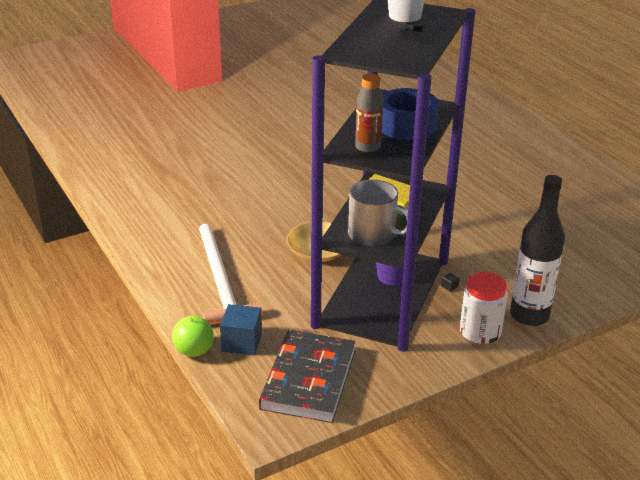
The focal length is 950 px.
(1) Tell me the distance between the book at 308,376 and the spot at 184,169. [centimetres] Roughly is fine.
Solution: 79 cm.
(2) I want to know how far the spot at 345,177 is from the camera. [centimetres] Roughly is fine.
Solution: 224 cm.
(3) Say which is nearer to the lens: the bottle at 369,114 or the cube at 450,282.
Solution: The bottle.
(4) Depth reading at the book at 308,376? [centimetres] Roughly is fine.
Solution: 165 cm.
(5) Does the gap between the lens and the mug at 374,217 exceed 200 cm?
Solution: No.
(6) Tell me how far into the scene the spot at 187,101 sits, measured from the camera. [centimetres] Roughly is fine.
Solution: 255 cm.
